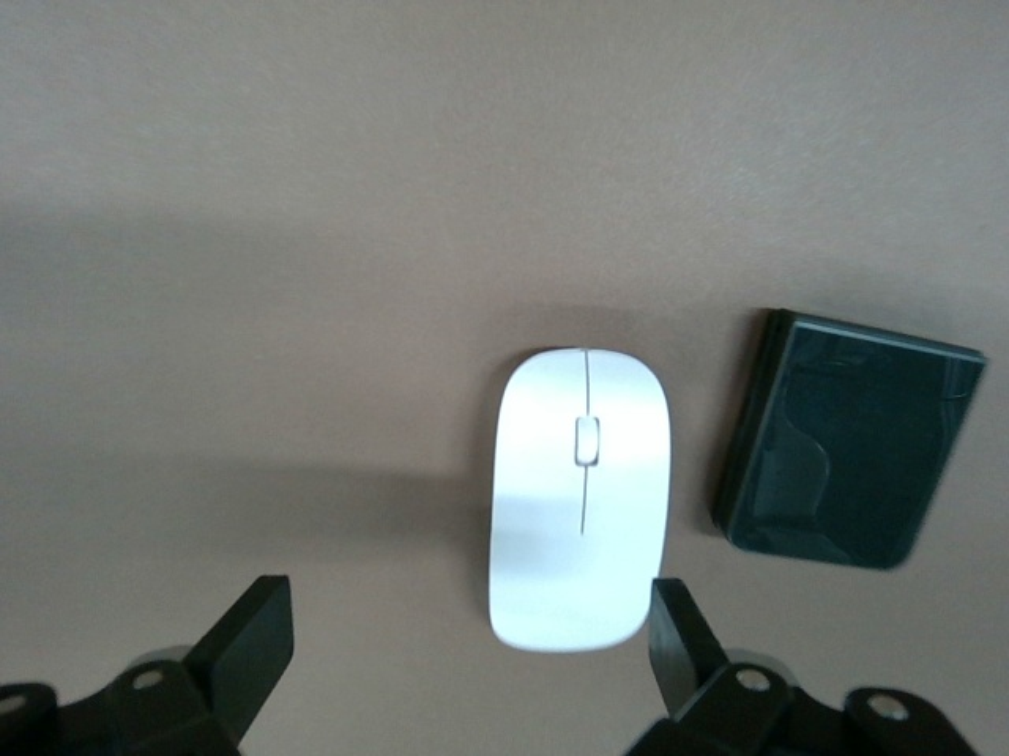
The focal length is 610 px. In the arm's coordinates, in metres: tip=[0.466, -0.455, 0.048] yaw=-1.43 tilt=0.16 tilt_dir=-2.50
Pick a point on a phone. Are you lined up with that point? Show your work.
Phone: at (844, 438)
Where the gripper would land: (468, 526)
Error right in the image ≈ 0.127 m
Error up in the image ≈ 0.033 m
Image right, in the arm's axes = (cos(yaw), sin(yaw)) = (cos(-1.43), sin(-1.43)) = (0.140, -0.990)
Image up, in the arm's axes = (-sin(yaw), cos(yaw)) = (0.990, 0.140)
Move = error right × image right + error up × image up = 0.127 × (0.140, -0.990) + 0.033 × (0.990, 0.140) = (0.050, -0.121) m
New position = tip + move = (0.466, -0.455) + (0.050, -0.121) = (0.516, -0.576) m
Length of the move = √(0.050² + (-0.121)²) = 0.131 m
Lined up (within 0.02 m)? 0.131 ≥ 0.02, so no
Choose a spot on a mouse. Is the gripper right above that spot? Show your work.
Mouse: at (579, 500)
Where the gripper would land: (468, 526)
Error right in the image ≈ 0.035 m
Error up in the image ≈ 0.019 m
Image right, in the arm's axes = (cos(yaw), sin(yaw)) = (cos(-1.43), sin(-1.43)) = (0.140, -0.990)
Image up, in the arm's axes = (-sin(yaw), cos(yaw)) = (0.990, 0.140)
Move = error right × image right + error up × image up = 0.035 × (0.140, -0.990) + 0.019 × (0.990, 0.140) = (0.024, -0.032) m
New position = tip + move = (0.466, -0.455) + (0.024, -0.032) = (0.490, -0.487) m
Length of the move = √(0.024² + (-0.032)²) = 0.040 m
Lined up (within 0.02 m)? 0.040 ≥ 0.02, so no
